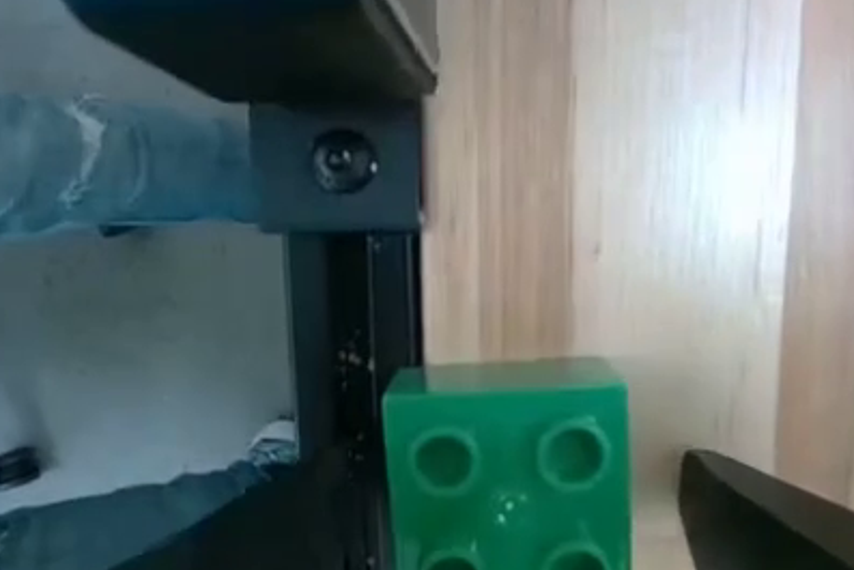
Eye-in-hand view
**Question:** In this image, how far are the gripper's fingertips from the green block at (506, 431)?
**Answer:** 2.2 centimeters

